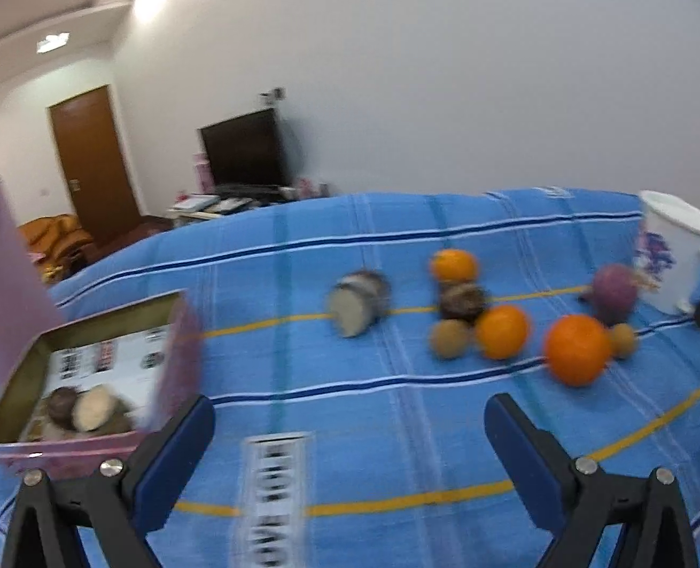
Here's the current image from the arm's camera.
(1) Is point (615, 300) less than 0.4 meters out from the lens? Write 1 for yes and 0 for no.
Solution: 1
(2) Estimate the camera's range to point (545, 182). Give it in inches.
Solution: 40.2 inches
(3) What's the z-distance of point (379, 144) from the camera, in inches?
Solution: 54.4 inches
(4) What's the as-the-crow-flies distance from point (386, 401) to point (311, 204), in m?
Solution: 0.220 meters
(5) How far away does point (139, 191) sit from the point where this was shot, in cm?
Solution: 352.3 centimeters
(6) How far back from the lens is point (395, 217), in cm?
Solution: 31.4 centimeters
